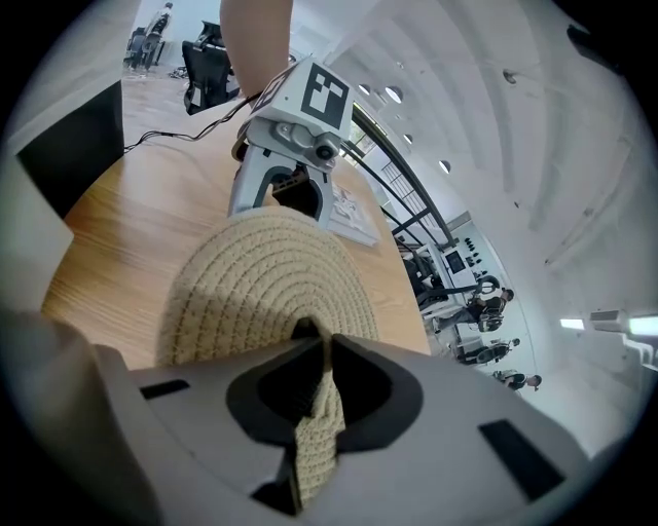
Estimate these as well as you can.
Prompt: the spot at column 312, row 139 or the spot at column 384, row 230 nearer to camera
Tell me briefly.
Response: the spot at column 312, row 139

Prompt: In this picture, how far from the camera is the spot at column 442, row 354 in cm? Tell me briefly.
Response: About 237.2 cm.

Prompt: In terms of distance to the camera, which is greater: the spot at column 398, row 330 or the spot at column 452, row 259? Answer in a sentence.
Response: The spot at column 452, row 259 is deeper.

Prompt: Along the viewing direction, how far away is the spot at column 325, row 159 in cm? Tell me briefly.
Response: Somewhere near 14.9 cm.

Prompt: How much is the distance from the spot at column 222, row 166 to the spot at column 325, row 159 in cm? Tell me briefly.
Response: Somewhere around 21.9 cm.

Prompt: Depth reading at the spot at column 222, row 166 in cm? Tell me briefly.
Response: 22.8 cm, roughly.

